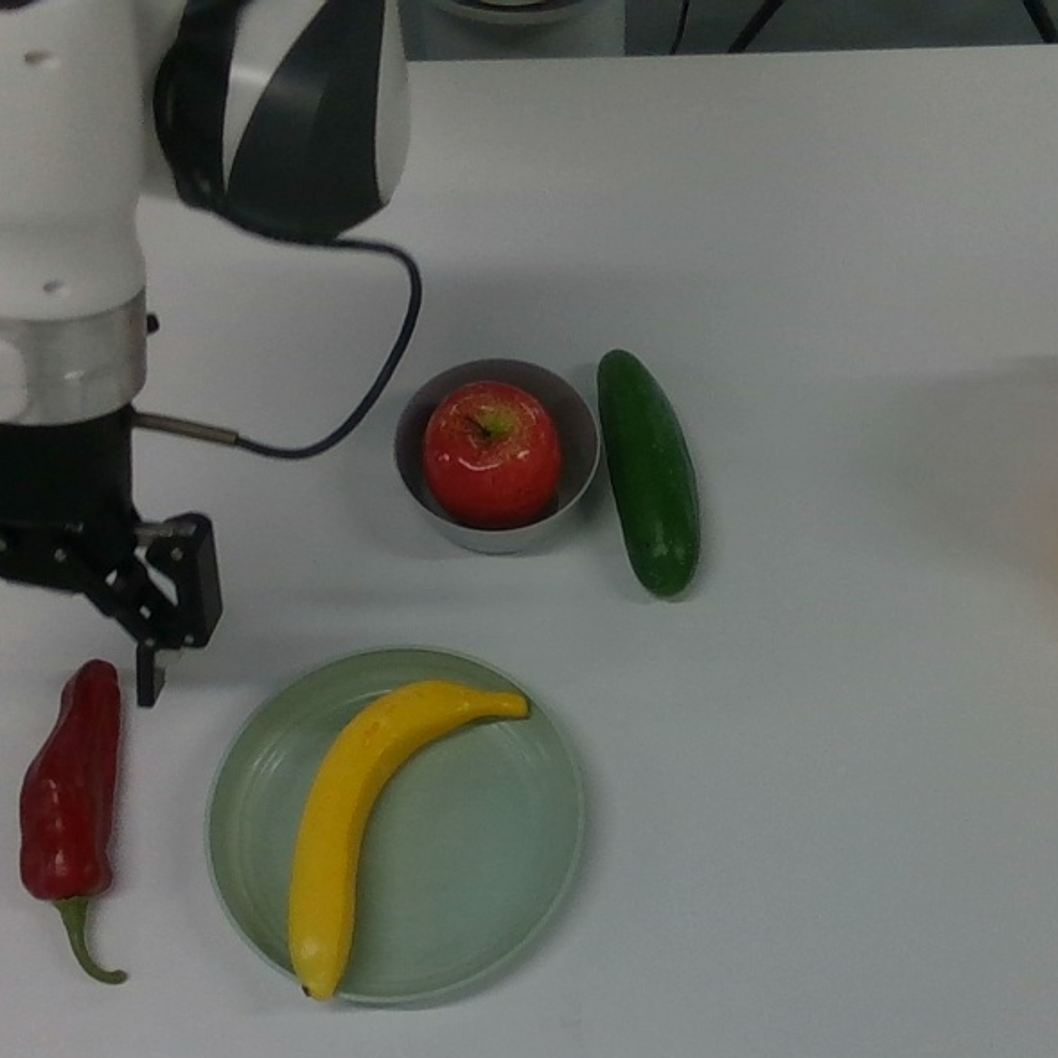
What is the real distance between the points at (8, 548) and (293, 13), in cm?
25.7
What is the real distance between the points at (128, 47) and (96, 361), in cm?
12.0
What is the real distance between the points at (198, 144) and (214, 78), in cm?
2.7
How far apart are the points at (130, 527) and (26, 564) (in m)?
0.051
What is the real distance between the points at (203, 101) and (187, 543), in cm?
18.6
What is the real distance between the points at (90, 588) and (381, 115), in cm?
24.3
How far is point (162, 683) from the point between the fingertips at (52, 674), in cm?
5.7
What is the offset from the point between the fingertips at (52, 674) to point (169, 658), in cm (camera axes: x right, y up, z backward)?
5.9, 0.8, 1.2
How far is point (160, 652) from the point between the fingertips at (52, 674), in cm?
6.4
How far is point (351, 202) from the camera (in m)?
0.664
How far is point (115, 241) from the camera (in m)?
0.607
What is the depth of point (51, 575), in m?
0.714
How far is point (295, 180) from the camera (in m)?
0.645
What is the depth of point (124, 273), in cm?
61.7
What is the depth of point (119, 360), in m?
0.634
